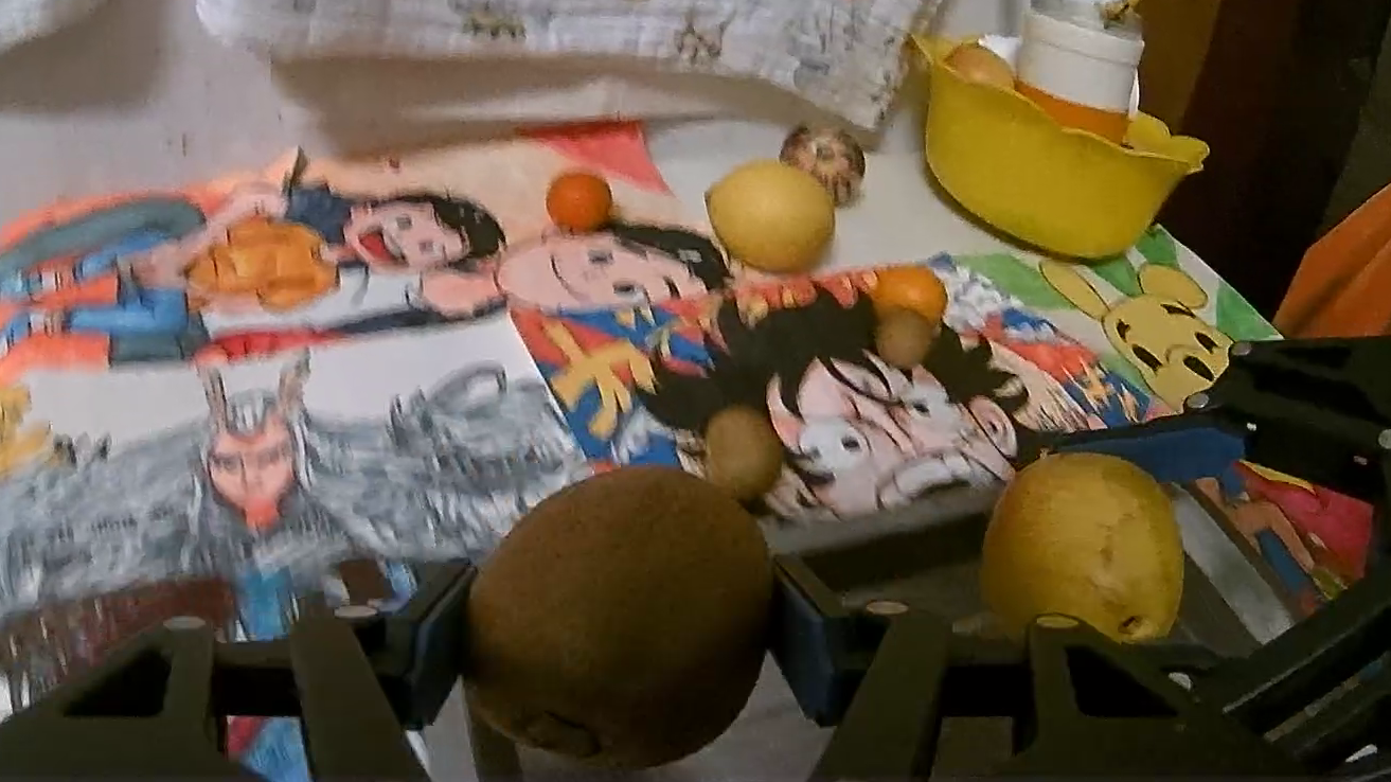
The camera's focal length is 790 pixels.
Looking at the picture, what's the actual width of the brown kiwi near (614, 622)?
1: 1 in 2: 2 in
2

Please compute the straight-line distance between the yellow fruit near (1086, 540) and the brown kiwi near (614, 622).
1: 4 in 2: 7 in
1

